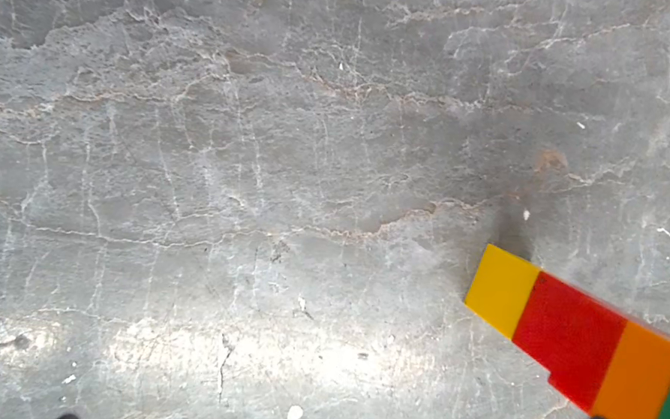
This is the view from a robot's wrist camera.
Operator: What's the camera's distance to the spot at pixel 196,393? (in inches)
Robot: 8.9
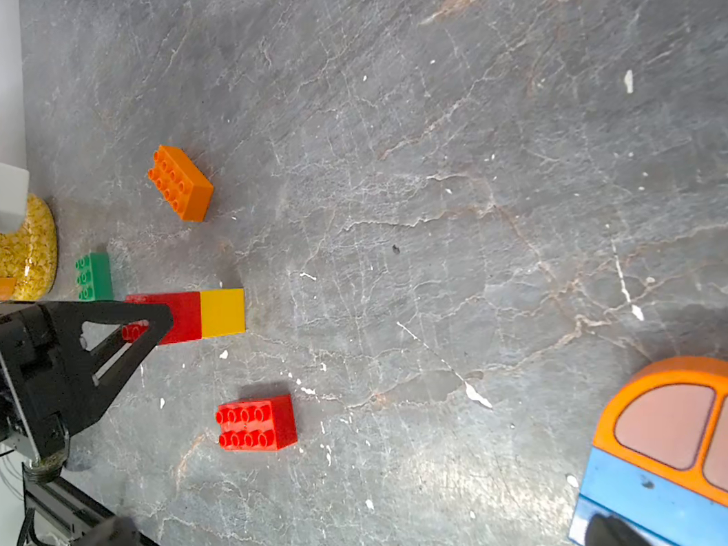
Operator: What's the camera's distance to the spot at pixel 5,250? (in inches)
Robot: 22.0
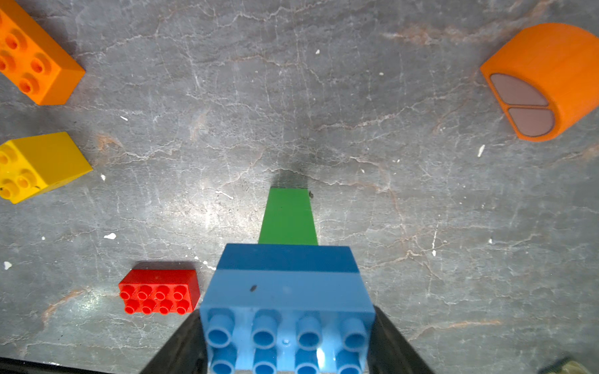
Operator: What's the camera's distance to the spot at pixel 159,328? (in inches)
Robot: 9.2
